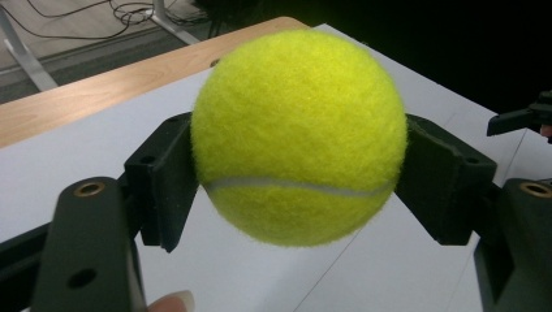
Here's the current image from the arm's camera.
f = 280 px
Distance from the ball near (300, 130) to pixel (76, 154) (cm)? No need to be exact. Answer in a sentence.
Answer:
The segment joining pixel (76, 154) and the ball near (300, 130) has a length of 29 cm.
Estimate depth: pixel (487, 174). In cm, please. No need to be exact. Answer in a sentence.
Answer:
Pixel (487, 174) appears at a camera distance of 8 cm.
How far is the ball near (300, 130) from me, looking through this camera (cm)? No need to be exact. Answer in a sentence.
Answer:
The depth of the ball near (300, 130) is 7 cm.
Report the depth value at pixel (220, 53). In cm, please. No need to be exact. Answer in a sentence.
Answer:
The image puts pixel (220, 53) at a depth of 49 cm.
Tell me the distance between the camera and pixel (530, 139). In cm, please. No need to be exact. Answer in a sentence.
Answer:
The z-distance from the camera to pixel (530, 139) is 41 cm.
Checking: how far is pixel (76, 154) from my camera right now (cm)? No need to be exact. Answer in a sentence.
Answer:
The z-distance from the camera to pixel (76, 154) is 28 cm.
